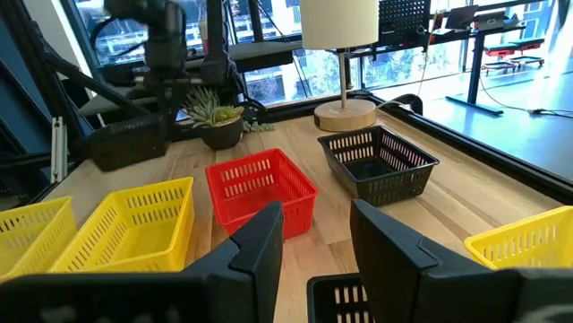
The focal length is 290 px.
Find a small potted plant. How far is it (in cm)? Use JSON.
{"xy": [218, 119], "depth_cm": 60.6}
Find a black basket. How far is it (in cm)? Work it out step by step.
Position in the image: (380, 166)
Endpoints: (324, 137), (422, 192)
Size in the image = √((422 − 324)² + (192 − 137)²) = 112 px
Real size ≈ 17.3 cm
Distance from the camera = focal length × real size ÷ size in the image = 290 × 17.3 ÷ 112 = 44.8 cm
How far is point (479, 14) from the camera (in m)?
2.681
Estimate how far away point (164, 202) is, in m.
0.394
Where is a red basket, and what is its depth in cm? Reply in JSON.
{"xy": [260, 178], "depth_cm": 44.8}
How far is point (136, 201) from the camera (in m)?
0.387
